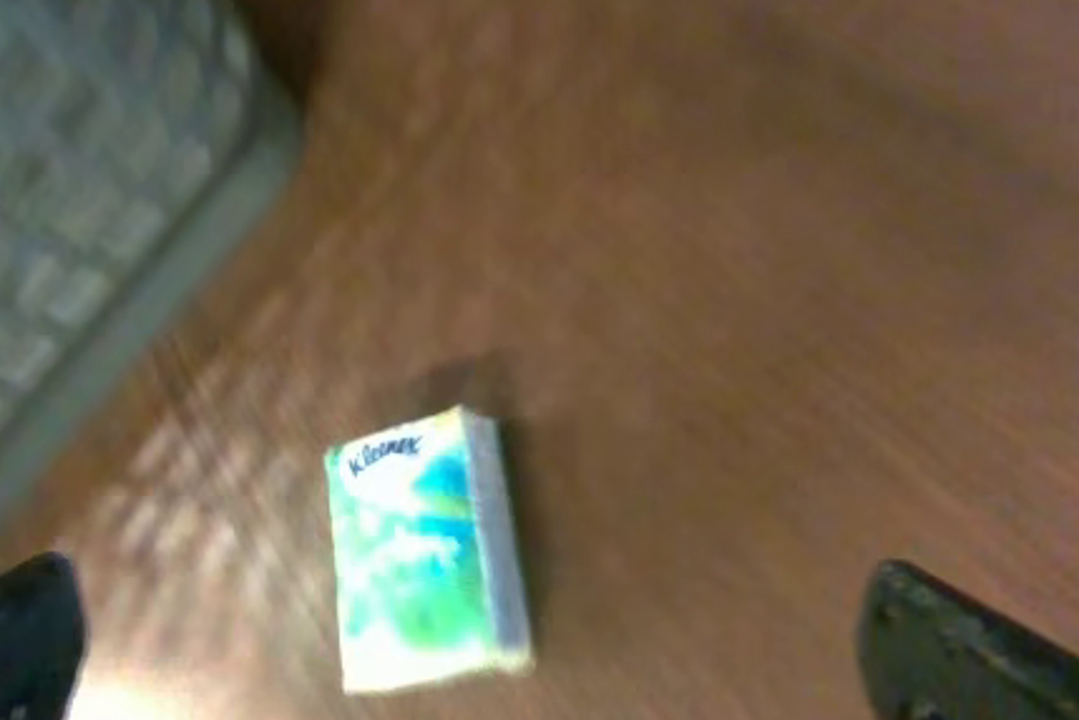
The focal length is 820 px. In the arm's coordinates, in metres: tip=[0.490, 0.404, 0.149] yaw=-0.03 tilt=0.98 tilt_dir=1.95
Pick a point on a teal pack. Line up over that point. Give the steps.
Teal pack: pixel (433, 623)
Going straight down, the gripper lands at: (759, 647)
Error right in the image ~ -0.080 m
Error up in the image ~ 0.007 m
Image right, in the arm's axes = (cos(yaw), sin(yaw)) = (cos(-0.03), sin(-0.03)) = (1.000, -0.030)
Image up, in the arm's axes = (-sin(yaw), cos(yaw)) = (0.030, 1.000)
Move = error right * image right + error up * image up = -0.080 * (1.000, -0.030) + 0.007 * (0.030, 1.000) = (-0.080, 0.009) m
New position = tip + move = (0.490, 0.404) + (-0.080, 0.009) = (0.410, 0.413) m
Distance to move = sqrt((-0.080)**2 + 0.009**2) = 0.081 m
Lined up before moving (within 0.02 m)? 0.081 >= 0.02, so no
